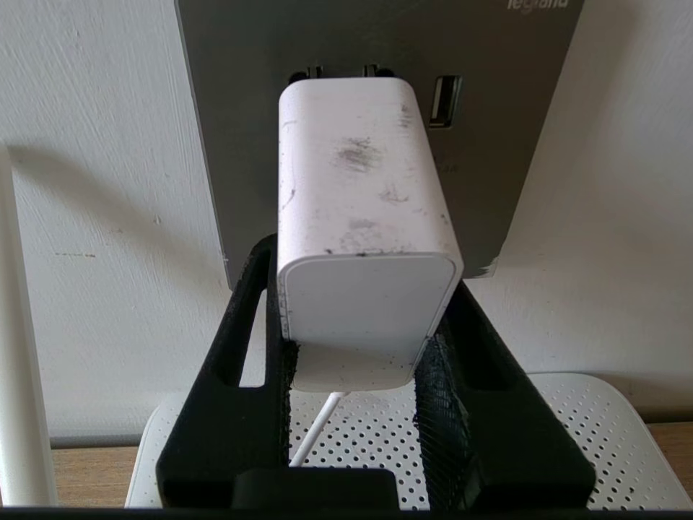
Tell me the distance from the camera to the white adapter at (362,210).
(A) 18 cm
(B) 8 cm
(B)
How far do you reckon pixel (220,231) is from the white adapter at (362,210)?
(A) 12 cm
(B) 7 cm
(B)
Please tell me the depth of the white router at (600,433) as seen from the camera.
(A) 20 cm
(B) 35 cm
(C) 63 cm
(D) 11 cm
(A)
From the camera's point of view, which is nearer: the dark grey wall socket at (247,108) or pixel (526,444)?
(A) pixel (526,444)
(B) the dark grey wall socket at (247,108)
(A)
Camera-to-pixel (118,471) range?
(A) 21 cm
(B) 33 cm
(A)
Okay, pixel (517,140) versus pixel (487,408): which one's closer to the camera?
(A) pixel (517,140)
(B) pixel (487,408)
(B)
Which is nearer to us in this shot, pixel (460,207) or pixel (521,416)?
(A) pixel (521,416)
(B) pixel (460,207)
(A)
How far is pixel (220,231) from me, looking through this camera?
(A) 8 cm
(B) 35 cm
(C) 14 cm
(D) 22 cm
(C)
